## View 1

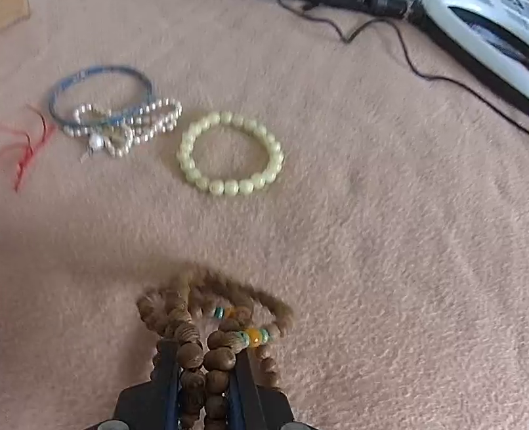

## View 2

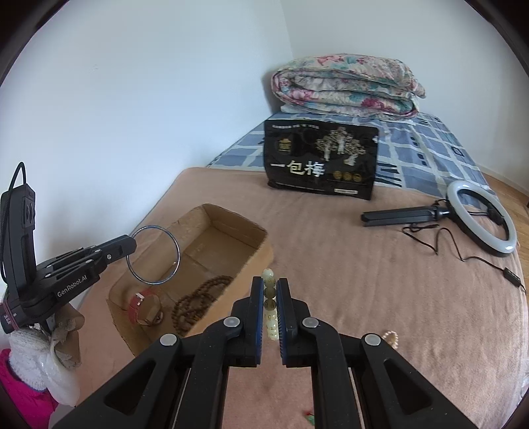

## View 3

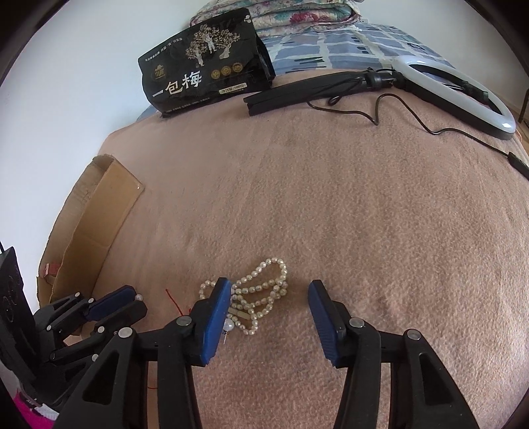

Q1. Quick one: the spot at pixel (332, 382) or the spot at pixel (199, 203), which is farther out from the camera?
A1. the spot at pixel (199, 203)

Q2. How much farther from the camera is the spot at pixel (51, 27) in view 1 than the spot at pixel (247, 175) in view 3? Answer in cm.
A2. 11.1 centimetres

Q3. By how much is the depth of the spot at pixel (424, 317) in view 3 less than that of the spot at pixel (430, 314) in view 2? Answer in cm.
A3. 11.5 centimetres

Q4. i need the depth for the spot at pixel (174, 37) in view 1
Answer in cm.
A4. 29.8 centimetres

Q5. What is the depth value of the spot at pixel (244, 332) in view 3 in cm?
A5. 12.2 centimetres

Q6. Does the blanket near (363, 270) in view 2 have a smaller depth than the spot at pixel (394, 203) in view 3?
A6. no

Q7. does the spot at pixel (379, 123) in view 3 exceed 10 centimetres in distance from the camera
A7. yes

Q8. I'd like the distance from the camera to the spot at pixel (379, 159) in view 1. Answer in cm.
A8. 24.7 centimetres

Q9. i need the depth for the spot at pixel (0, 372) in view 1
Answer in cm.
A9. 13.9 centimetres

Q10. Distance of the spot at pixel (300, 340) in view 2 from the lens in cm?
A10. 6.8 centimetres

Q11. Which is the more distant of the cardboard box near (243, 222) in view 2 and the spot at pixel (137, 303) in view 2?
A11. the cardboard box near (243, 222) in view 2

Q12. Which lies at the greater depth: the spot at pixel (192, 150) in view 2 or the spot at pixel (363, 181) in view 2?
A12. the spot at pixel (192, 150) in view 2

